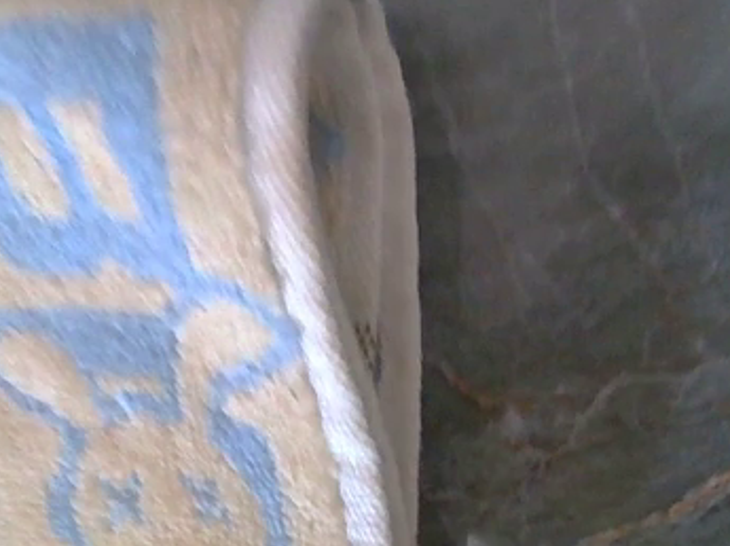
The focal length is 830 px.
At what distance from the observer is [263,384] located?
0.351ft

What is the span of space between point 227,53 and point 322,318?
0.104 ft

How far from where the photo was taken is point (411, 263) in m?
0.117

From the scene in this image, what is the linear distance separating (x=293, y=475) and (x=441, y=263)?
37mm

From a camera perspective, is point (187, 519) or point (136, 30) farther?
point (187, 519)

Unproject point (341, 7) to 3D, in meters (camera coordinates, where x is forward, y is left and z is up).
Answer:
(0.099, 0.003, 0.031)

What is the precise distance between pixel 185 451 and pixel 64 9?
0.197 feet

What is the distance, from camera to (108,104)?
0.322 ft

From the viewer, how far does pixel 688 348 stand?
11.1 centimetres

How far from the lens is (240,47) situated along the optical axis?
92 millimetres

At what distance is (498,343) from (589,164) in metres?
0.028

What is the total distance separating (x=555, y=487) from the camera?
119 mm

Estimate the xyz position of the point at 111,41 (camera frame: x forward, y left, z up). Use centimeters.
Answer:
(9.7, 3.0, 2.7)

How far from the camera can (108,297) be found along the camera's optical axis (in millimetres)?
113

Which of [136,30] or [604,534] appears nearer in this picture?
[136,30]

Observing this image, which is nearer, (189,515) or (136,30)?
(136,30)

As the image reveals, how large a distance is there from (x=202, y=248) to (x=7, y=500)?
60mm

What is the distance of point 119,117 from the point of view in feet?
0.321

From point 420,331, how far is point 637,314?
30 mm

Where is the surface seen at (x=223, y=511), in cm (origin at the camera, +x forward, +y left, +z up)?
(11.4, 2.0, -3.4)

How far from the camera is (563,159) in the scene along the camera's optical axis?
0.374 feet
